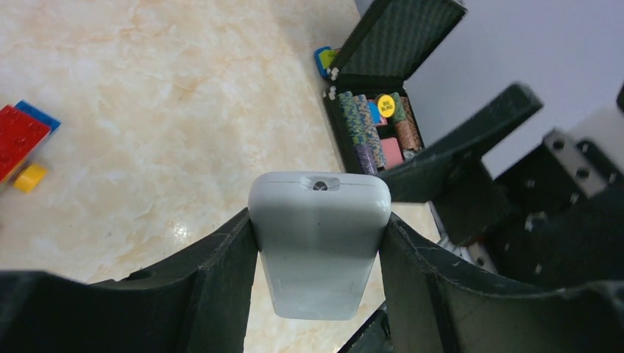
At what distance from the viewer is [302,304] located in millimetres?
167

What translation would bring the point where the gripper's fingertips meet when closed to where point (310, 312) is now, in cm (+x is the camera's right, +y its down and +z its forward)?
(-0.4, 5.5, 2.5)

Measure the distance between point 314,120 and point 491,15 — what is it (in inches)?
18.07

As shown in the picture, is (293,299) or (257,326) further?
(257,326)

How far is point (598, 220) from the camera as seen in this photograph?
0.150m

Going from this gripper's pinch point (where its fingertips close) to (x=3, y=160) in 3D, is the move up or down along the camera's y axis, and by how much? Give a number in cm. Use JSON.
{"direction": "up", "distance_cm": 3.1}

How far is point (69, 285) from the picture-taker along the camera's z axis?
0.039 meters

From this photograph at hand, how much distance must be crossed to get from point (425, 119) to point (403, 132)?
11.2 cm

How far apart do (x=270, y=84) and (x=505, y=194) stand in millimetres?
432

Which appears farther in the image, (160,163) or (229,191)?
(229,191)

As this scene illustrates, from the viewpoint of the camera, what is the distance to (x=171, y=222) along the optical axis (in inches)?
14.87

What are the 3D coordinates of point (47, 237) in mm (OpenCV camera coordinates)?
(-254, 58, 296)

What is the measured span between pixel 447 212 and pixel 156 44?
412mm

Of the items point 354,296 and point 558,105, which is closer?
point 354,296

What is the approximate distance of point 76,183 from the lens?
12.66 inches

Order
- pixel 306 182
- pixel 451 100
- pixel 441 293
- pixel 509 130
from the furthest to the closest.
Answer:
pixel 451 100 → pixel 509 130 → pixel 306 182 → pixel 441 293

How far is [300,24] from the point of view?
638 mm

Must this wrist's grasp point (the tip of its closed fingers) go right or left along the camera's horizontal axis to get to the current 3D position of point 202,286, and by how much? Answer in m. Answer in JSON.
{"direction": "left", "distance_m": 0.027}

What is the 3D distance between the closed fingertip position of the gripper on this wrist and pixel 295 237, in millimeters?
25

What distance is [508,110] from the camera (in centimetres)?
18.0

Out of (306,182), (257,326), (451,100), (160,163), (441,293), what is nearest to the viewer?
(441,293)

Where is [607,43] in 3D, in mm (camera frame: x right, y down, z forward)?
(529, -243, 574)

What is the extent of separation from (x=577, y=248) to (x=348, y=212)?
12.8 cm

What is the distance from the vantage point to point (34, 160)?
303 mm

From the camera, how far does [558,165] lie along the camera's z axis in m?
0.175

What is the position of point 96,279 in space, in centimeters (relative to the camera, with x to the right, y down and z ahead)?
(-22.1, 10.3, 31.5)

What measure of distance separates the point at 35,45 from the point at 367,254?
40.4cm
